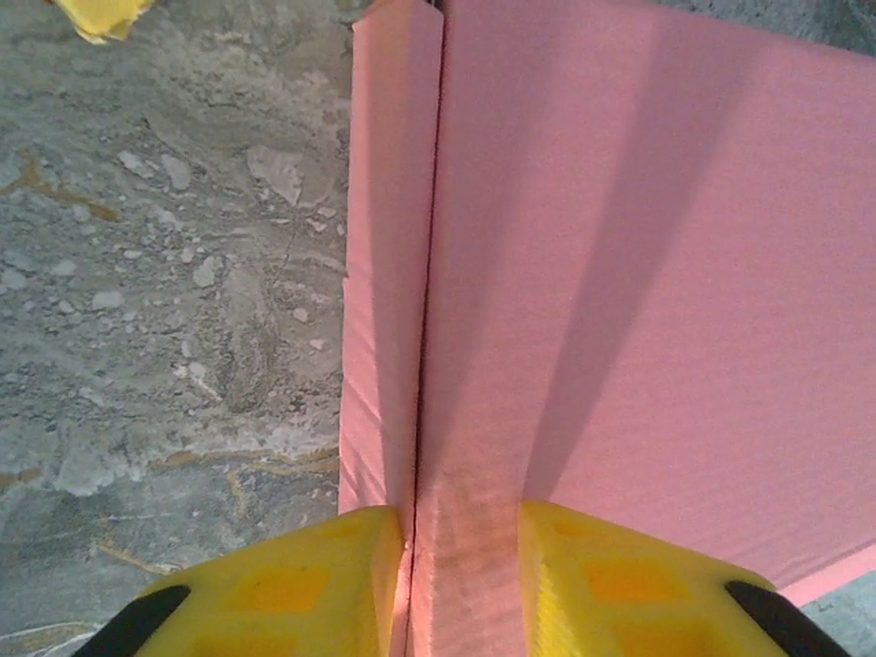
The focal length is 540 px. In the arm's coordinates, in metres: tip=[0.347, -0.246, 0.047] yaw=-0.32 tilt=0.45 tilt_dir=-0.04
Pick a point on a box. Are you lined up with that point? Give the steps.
Box: at (657, 275)
Where the gripper would land: (443, 519)
Error right in the picture ~ 0.050 m
Error up in the picture ~ 0.038 m
Picture right, in the arm's axes = (cos(yaw), sin(yaw)) = (cos(-0.32), sin(-0.32)) = (0.949, -0.315)
Picture up, in the arm's axes = (-sin(yaw), cos(yaw)) = (0.315, 0.949)
Move = error right * picture right + error up * picture up = 0.050 * (0.949, -0.315) + 0.038 * (0.315, 0.949) = (0.059, 0.020) m
New position = tip + move = (0.347, -0.246) + (0.059, 0.020) = (0.406, -0.226) m
Distance to move = sqrt(0.059**2 + 0.020**2) = 0.062 m
Lined up (within 0.02 m)? 0.062 >= 0.02, so no
